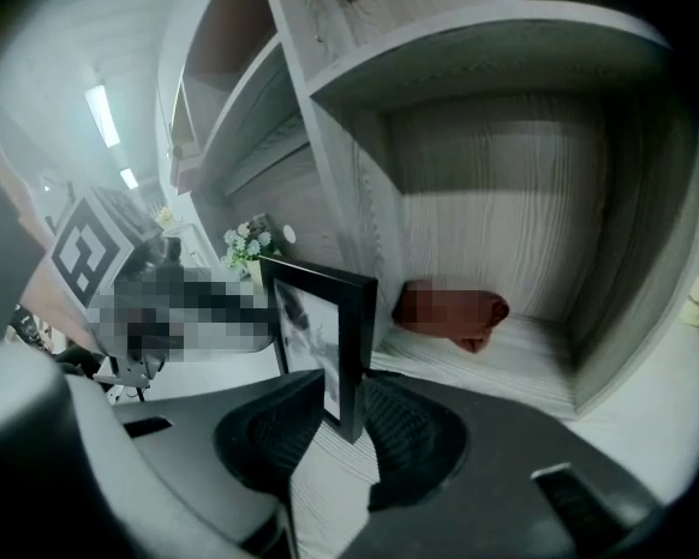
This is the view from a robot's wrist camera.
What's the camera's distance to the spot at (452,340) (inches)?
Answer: About 8.2 in.
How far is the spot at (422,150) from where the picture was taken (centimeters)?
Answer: About 18.2 cm from the camera.
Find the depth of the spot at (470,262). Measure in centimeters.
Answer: The depth is 21.8 cm.
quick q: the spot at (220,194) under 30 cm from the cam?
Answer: No.
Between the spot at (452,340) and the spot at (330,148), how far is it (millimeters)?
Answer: About 245 mm apart.
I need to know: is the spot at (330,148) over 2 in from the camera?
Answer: Yes.
